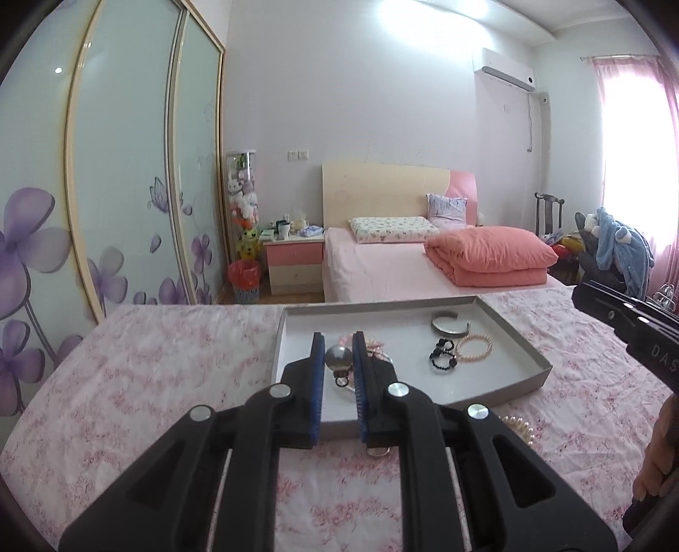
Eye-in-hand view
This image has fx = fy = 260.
Measure how far the floral bedspread located at x=148, y=374 and point x=447, y=353 are from each other.
That's roughly 1.3ft.
Roughly how far is point x=347, y=206 from point x=442, y=136 in the actual scene?
They're about 3.8ft apart.
Tell me if the floral bedspread located at x=148, y=374 is nearer to the camera than 0.5ft. Reply YES or NO.
NO
What's the straight distance from point x=424, y=265 over to point x=483, y=140?
Approximately 5.7ft.
